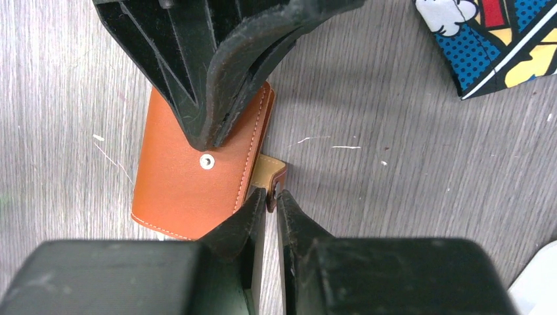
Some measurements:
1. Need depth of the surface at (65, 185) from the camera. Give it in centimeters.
21.2 centimeters, roughly.
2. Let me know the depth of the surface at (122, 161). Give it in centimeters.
Its depth is about 20.1 centimeters.
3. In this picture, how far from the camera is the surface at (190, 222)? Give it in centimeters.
Maybe 16.8 centimeters.
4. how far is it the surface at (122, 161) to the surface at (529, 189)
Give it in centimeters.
Looks like 26.0 centimeters.
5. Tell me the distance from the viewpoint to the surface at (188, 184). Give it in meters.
Estimated at 0.166 meters.
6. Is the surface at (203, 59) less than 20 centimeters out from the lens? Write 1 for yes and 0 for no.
1
